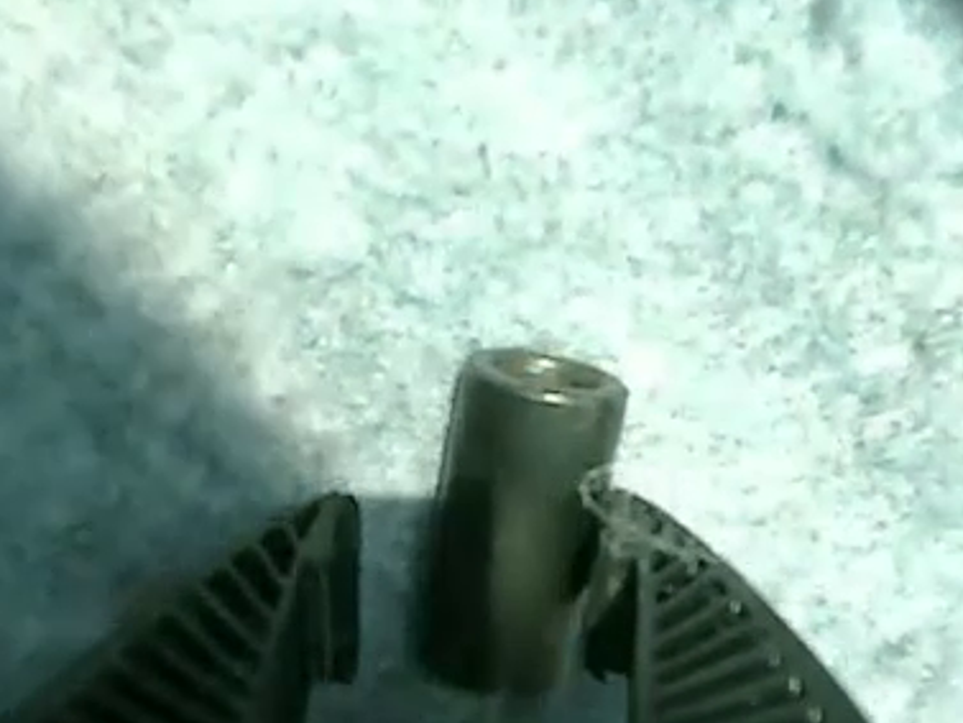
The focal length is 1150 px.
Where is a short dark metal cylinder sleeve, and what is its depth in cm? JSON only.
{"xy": [535, 425], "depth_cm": 10.9}
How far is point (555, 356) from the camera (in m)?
0.122
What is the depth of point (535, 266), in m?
0.129
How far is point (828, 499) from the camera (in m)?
0.136
